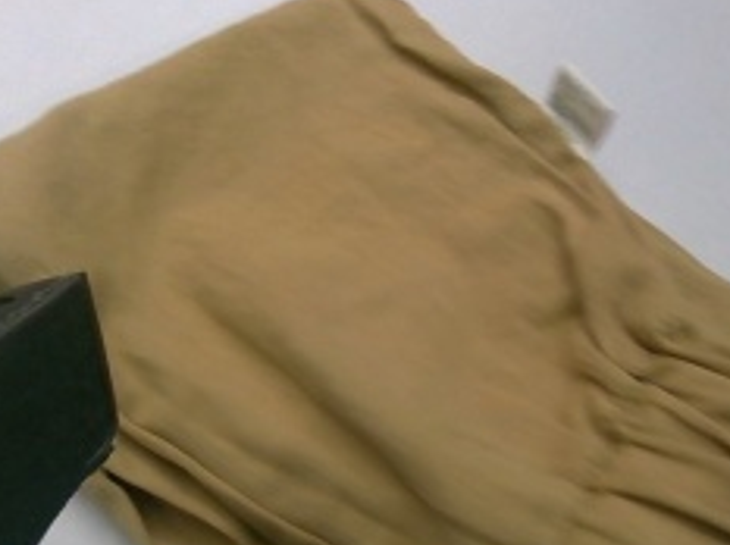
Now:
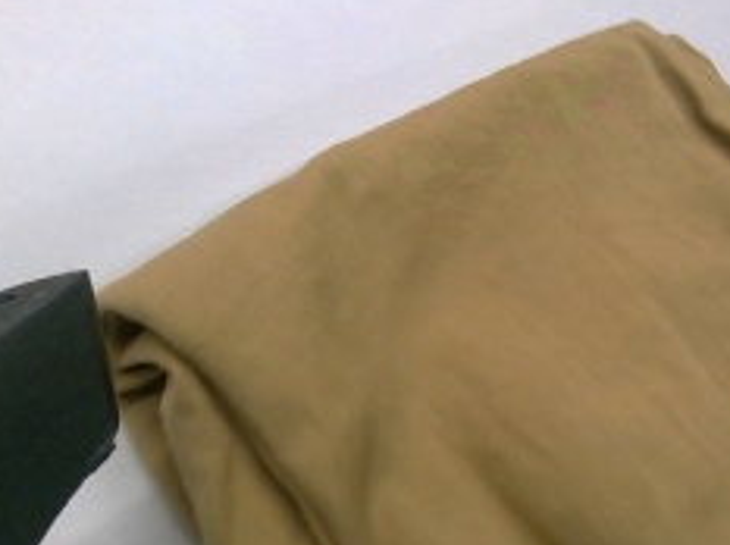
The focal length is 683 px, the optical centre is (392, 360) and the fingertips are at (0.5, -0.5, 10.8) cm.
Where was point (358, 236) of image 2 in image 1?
[99, 157]
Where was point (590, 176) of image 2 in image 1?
[304, 99]
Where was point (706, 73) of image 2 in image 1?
[398, 11]
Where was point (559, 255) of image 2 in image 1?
[276, 157]
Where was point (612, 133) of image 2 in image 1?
[322, 65]
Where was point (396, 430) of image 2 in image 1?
[133, 286]
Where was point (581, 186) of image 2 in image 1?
[296, 107]
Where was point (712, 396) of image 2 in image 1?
[400, 237]
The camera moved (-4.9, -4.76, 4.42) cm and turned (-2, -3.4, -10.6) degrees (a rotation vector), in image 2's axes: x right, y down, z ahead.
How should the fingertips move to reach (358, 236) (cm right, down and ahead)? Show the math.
Match in image 1: (99, 157)
Lens distortion: small
Corrected for the turn = (99, 157) rotated by (2, 3.4, 10.6) degrees = (186, 89)
Parallax in x = 186 - 358 = -172 px
Pixels from centre = 186 - 392 = -206 px
Depth = (focal length * move right - pixels from centre * move ahead) / parallax = (683 * (-4.9) - (-206) * 4.42) / (-172) = (-3346.7 - (-910.52)) / (-172) = -2436.18 / (-172) = 14.2 cm
Right of the camera = (x - centre x) * depth / focal length = (358 - 392) * 14.2 / 683 = -0.7 cm
Down from the camera = (y - centre y) * depth / focal length = (236 - 360) * 14.2 / 683 = -2.6 cm
Offset = (right, down, depth) - fingertips = (-0.7, -2.6, 14.2) - (0.5, -0.5, 10.8) = (-1.2, -2.1, 3.4) cm
Between the fingers? no
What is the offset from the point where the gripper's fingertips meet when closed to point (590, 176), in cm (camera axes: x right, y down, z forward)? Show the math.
Match in image 1: (304, 99)
Lens distortion: small
Corrected for the turn = (304, 99) rotated by (2, 3.4, 10.6) degrees = (396, 64)
Parallax in x = 396 - 590 = -194 px
Pixels from centre = 396 - 392 = 4 px
Depth = (focal length * move right - pixels from centre * move ahead) / parallax = (683 * (-4.9) - 4 * 4.42) / (-194) = (-3346.7 - 17.68) / (-194) = -3364.38 / (-194) = 17.3 cm
Right of the camera = (x - centre x) * depth / focal length = (590 - 392) * 17.3 / 683 = 5.0 cm
Down from the camera = (y - centre y) * depth / focal length = (176 - 360) * 17.3 / 683 = -4.7 cm
Offset = (right, down, depth) - fingertips = (5.0, -4.7, 17.3) - (0.5, -0.5, 10.8) = (4.5, -4.2, 6.5) cm
Between the fingers? no
